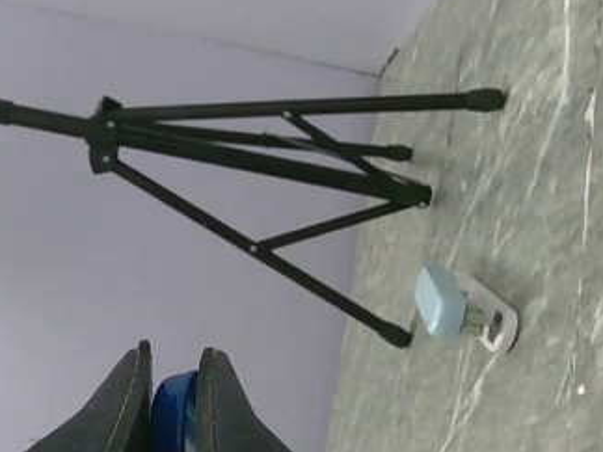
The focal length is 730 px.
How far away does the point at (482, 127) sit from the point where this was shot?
Measured from the camera, the point at (482, 127) is 604 mm away.
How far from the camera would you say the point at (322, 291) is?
Relative to the camera, the point at (322, 291) sits at a depth of 646 mm.
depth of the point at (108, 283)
The estimated depth of the point at (108, 283) from the camera is 897 mm.
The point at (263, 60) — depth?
The distance between the lens and the point at (263, 60) is 1032 mm.
